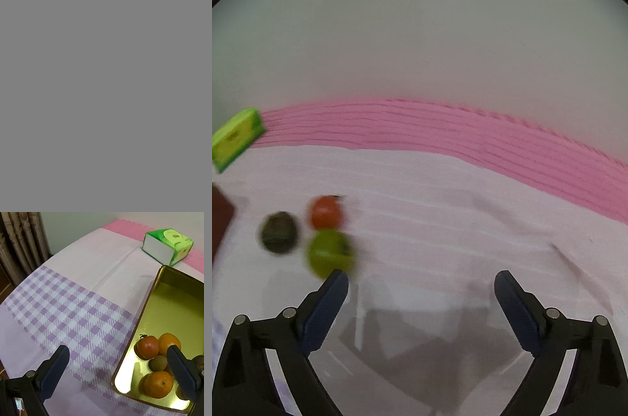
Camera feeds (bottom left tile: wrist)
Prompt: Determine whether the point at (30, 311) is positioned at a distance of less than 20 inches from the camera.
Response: Yes

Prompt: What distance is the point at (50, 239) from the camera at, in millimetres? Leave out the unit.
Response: 867

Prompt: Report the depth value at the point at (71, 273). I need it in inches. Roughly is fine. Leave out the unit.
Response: 11

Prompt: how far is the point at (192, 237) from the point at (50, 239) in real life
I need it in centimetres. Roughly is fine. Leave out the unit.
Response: 97

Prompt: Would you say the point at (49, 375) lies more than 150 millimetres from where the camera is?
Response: No

